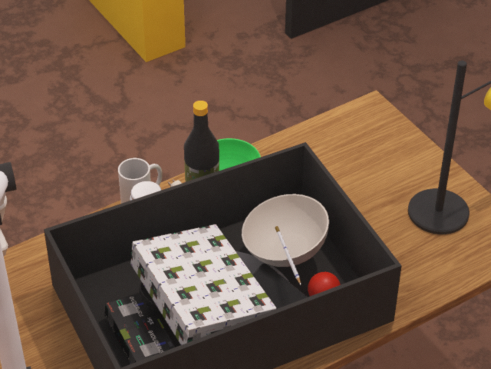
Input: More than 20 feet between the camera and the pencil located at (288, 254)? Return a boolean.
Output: false
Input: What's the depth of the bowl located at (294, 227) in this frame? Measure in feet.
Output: about 8.8 feet
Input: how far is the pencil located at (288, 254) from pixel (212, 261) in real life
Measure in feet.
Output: about 0.5 feet
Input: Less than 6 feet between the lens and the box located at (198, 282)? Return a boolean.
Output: false
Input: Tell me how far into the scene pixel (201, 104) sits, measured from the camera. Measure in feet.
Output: about 8.5 feet
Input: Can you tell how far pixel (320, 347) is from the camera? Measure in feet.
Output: about 8.2 feet
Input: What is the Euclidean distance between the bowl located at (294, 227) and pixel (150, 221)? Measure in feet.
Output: about 1.0 feet
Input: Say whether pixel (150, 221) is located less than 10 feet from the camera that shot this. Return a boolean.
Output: true
